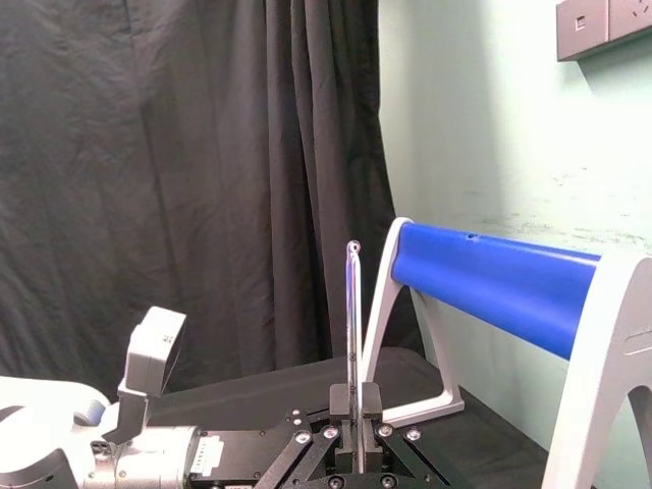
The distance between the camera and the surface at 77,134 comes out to 113.4 cm.
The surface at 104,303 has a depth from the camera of 121.4 cm.
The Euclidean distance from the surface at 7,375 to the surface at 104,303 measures 41.7 cm.
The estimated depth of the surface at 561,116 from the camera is 68.7 cm.
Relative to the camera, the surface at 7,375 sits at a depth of 126.6 cm.
